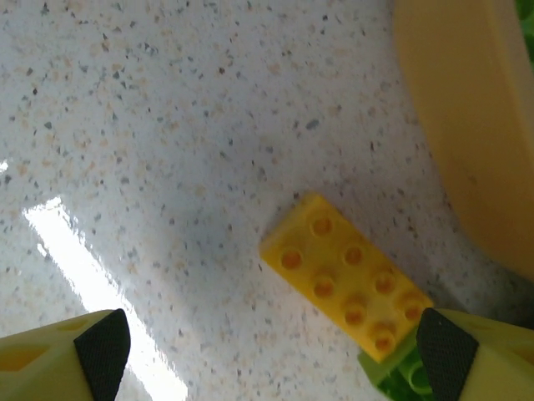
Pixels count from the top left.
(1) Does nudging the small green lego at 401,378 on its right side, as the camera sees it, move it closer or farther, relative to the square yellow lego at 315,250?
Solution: closer
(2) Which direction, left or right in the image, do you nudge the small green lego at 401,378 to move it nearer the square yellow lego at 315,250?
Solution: left
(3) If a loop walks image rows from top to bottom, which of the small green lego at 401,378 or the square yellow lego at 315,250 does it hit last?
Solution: the small green lego
